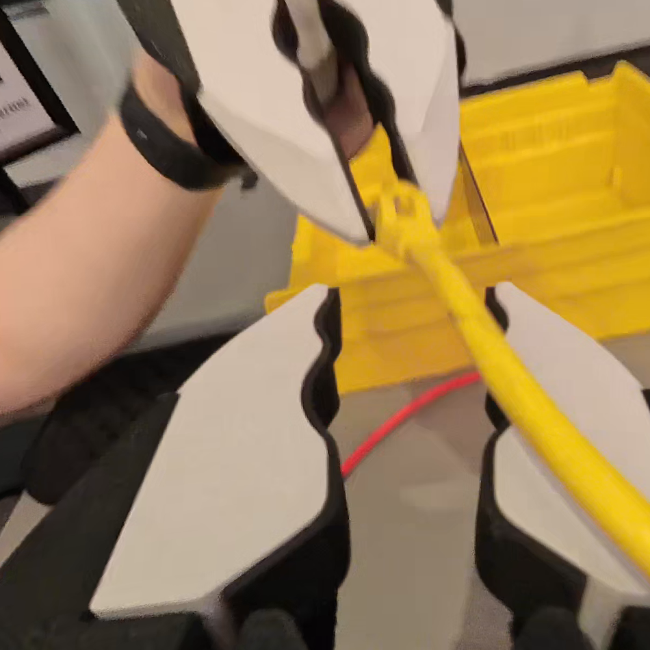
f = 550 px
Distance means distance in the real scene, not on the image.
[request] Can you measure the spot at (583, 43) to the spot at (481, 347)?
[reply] As the crow flies, the spot at (583, 43) to the spot at (481, 347) is 119.8 inches.
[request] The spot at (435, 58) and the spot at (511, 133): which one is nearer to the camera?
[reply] The nearer to the camera, of the spot at (435, 58) and the spot at (511, 133), is the spot at (435, 58).
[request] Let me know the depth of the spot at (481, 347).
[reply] In this image, the depth of the spot at (481, 347) is roughly 3.4 inches.
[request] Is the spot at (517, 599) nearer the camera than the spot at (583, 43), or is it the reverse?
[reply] Depth-wise, of the spot at (517, 599) and the spot at (583, 43), the nearer is the spot at (517, 599).
